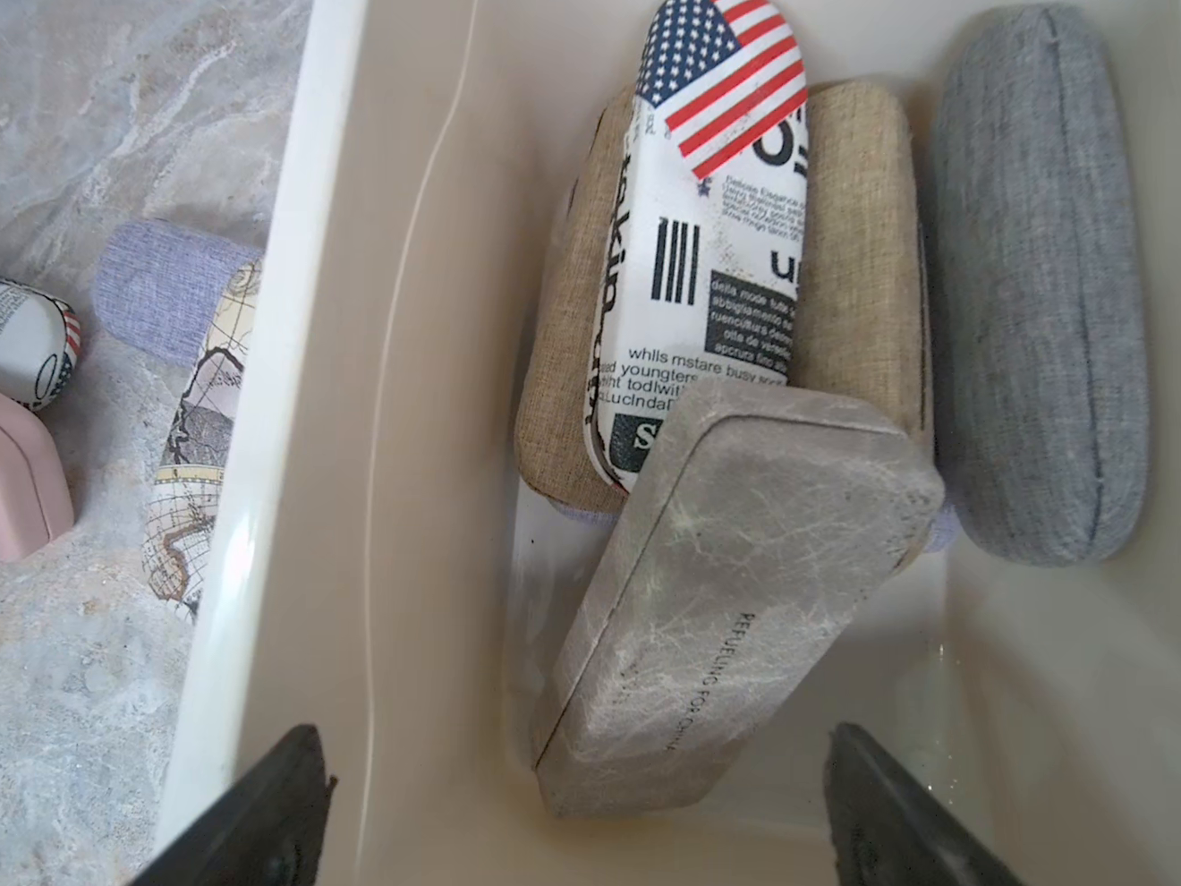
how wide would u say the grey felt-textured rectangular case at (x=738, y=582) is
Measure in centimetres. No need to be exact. 7 cm
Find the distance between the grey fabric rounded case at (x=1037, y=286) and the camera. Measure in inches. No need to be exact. 7 in
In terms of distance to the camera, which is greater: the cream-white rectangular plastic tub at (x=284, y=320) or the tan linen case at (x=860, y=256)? the tan linen case
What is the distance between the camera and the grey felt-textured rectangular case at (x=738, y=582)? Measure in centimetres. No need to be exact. 16 cm
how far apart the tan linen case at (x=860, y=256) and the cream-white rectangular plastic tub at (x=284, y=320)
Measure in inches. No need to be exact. 7 in
